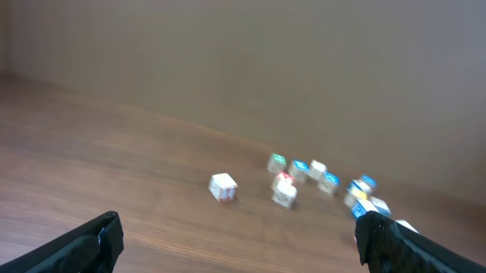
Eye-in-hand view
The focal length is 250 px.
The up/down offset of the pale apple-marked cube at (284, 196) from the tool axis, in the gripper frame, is 21 centimeters down.
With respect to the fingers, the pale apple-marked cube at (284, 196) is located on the right.
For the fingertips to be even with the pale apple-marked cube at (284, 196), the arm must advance 27 centimeters.
